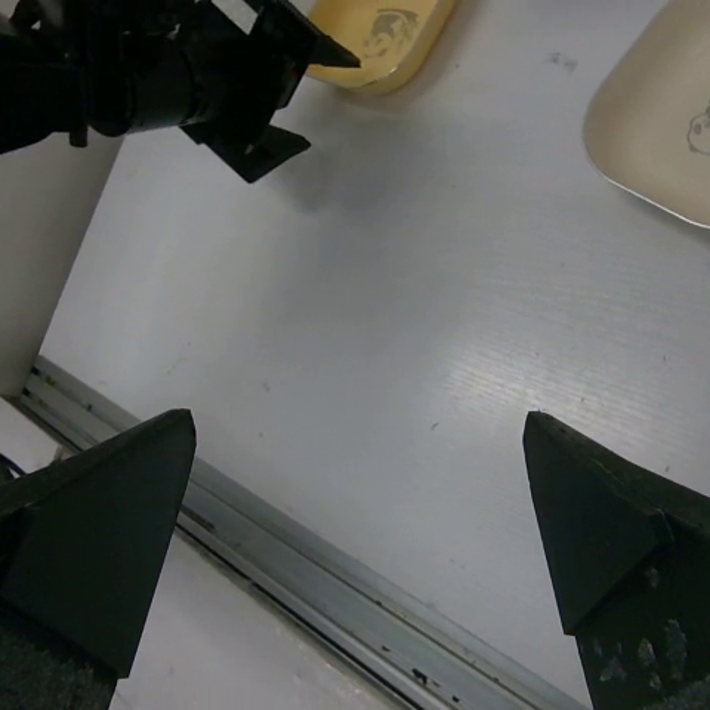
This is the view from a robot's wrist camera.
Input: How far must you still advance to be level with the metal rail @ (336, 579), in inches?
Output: 2.4
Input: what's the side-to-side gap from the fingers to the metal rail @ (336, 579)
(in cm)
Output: 2.5 left
